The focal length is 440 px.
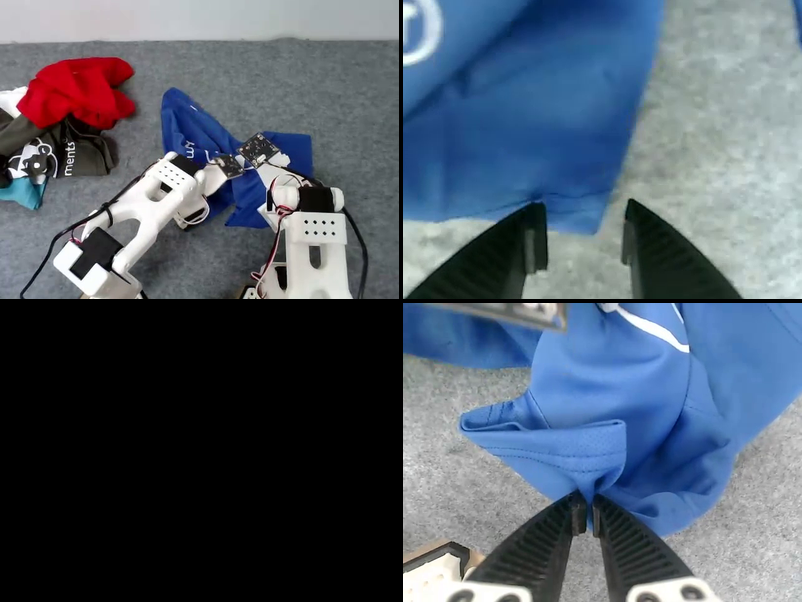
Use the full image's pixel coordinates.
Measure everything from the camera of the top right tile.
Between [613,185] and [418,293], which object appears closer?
[418,293]

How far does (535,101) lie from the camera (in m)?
0.12

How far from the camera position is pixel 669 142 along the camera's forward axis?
130 millimetres

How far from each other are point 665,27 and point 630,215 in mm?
53

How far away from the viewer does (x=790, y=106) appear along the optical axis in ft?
0.42

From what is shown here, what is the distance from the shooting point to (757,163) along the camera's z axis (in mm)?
136

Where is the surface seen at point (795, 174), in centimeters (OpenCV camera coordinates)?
(5.9, 0.7, 14.0)

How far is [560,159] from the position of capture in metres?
0.13

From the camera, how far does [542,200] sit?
13.3 centimetres

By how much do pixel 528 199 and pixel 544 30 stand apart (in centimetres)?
5.2

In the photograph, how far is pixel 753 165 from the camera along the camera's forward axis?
136mm

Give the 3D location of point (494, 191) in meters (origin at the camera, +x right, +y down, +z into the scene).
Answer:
(-0.032, 0.012, 0.129)

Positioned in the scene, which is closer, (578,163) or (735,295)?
(735,295)

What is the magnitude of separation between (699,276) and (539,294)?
76mm

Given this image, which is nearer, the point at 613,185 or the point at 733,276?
the point at 613,185

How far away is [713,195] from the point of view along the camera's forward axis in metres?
0.14

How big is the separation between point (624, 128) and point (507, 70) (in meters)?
0.04
